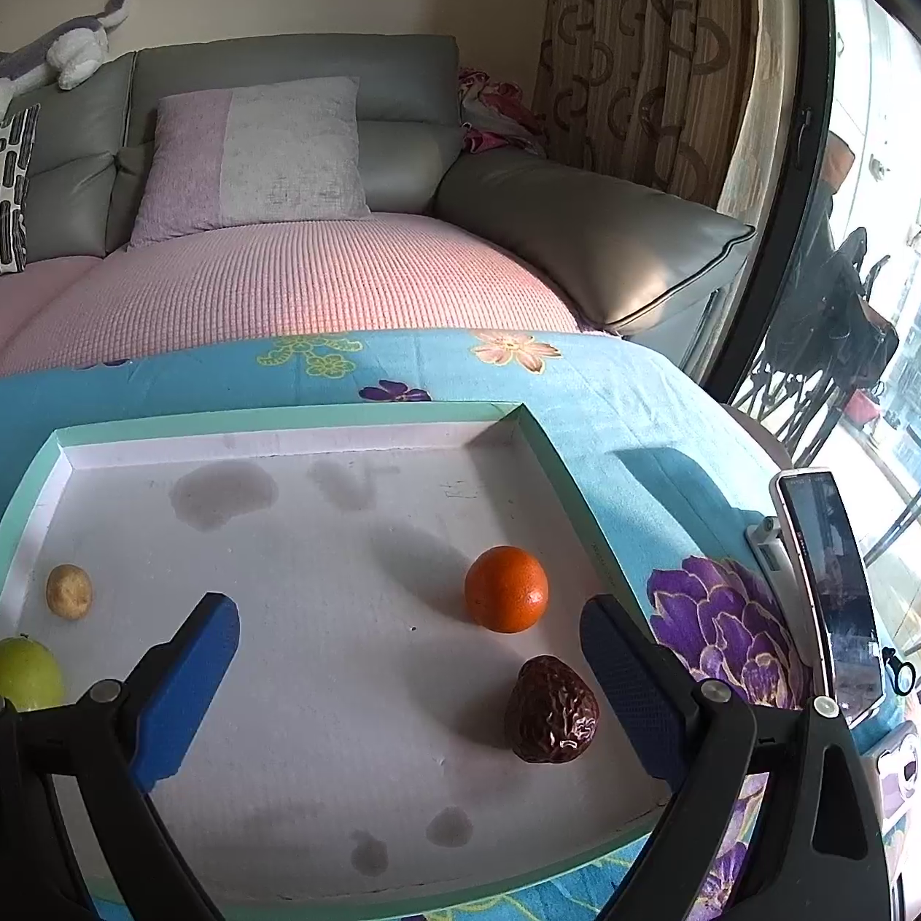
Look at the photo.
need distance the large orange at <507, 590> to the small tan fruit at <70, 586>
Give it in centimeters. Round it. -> 19 cm
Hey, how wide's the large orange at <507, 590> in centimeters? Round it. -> 3 cm
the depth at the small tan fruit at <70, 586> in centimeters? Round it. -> 15 cm
